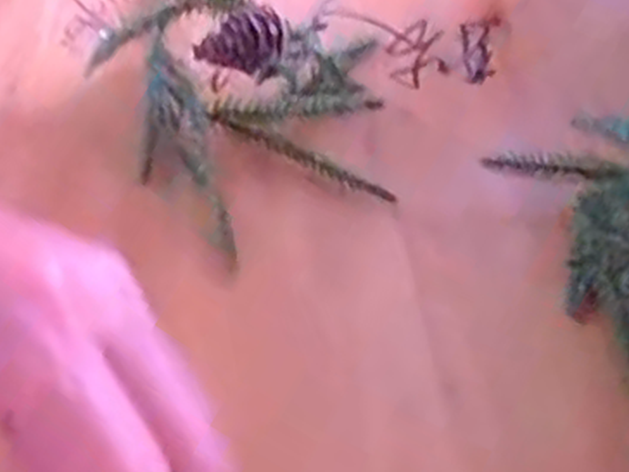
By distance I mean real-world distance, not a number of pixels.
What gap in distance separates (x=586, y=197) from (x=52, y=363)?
0.870 ft

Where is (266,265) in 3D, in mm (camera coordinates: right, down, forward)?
(-17, 10, 351)

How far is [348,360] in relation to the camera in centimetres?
33.9

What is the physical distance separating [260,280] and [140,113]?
0.08 metres

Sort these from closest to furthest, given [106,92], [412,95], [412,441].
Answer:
[412,441] → [106,92] → [412,95]

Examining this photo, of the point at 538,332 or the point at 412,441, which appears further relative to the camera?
the point at 538,332

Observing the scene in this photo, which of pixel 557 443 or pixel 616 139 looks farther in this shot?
pixel 616 139

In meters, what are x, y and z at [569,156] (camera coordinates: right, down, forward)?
(0.098, -0.031, 0.393)

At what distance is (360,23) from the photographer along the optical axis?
1.461 ft

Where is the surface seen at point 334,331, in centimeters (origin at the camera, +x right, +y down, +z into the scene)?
(0.7, 3.2, 34.4)

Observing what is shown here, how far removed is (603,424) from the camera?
0.35 metres

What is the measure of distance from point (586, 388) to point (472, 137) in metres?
0.11

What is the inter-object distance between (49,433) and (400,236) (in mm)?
215

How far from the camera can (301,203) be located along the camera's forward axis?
1.222 ft

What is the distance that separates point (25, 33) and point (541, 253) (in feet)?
0.72

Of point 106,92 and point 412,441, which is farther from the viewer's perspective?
point 106,92

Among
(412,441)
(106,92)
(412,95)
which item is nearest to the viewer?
(412,441)

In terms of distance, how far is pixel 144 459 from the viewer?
180 millimetres

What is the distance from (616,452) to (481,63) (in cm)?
18.5

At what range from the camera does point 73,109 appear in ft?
1.19

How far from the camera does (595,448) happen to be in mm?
338

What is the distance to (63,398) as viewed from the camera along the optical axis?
0.17 metres

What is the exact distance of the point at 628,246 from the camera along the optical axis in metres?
0.36
